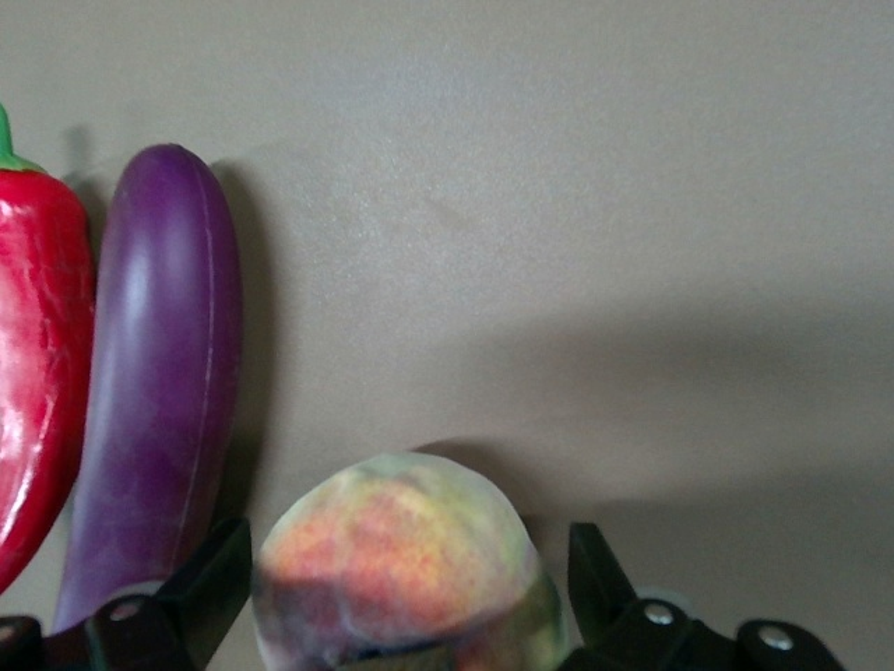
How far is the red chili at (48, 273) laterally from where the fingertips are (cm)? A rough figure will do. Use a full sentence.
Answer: The left-right offset of the red chili at (48, 273) with respect to the end effector is 12 centimeters left.
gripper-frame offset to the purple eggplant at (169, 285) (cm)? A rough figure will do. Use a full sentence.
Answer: In the end effector's own frame, reaching the purple eggplant at (169, 285) takes a move of 7 centimeters left, 8 centimeters up and 1 centimeter back.
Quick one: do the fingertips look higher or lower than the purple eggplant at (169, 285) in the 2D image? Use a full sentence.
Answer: The fingertips are lower in the 2D image.
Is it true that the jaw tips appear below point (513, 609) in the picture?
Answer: No.
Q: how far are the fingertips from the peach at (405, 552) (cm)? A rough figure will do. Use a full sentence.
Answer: Measured from the fingertips, the peach at (405, 552) is 5 centimeters away.
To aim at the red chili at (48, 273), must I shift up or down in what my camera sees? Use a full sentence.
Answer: To be aimed dead at the red chili at (48, 273), I should move in my camera view up.
